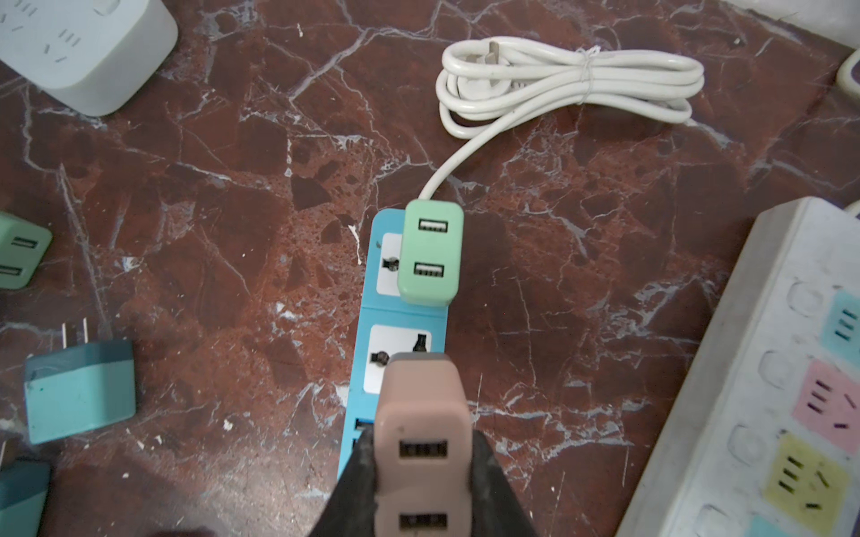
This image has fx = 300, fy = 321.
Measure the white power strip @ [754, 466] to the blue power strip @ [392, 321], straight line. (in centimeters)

19.9cm.

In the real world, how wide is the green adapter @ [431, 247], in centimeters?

2.5cm.

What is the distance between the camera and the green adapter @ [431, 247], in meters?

0.128m.

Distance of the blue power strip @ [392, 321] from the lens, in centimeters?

16.8cm.

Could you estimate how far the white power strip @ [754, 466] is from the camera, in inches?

6.1in.

